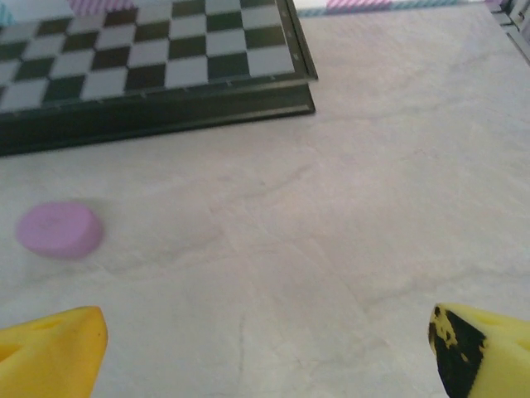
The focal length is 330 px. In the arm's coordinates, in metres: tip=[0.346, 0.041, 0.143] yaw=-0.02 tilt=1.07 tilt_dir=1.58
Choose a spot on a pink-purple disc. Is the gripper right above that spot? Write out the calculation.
Pink-purple disc: at (60, 230)
Spot straight below the gripper: (277, 378)
Offset right in the picture ≈ -0.158 m
Offset up in the picture ≈ 0.096 m
Picture right, in the arm's axes = (cos(yaw), sin(yaw)) = (cos(-0.02), sin(-0.02)) = (1.000, -0.020)
Picture up, in the arm's axes = (-sin(yaw), cos(yaw)) = (0.020, 1.000)
Move = offset right * picture right + offset up * picture up = -0.158 * (1.000, -0.020) + 0.096 * (0.020, 1.000) = (-0.156, 0.099) m
Target = tip + move = (0.346, 0.041) + (-0.156, 0.099) = (0.190, 0.140) m
Distance to move = sqrt((-0.156)^2 + 0.099^2) = 0.185 m
Lined up (within 0.02 m)? 0.185 >= 0.02, so no
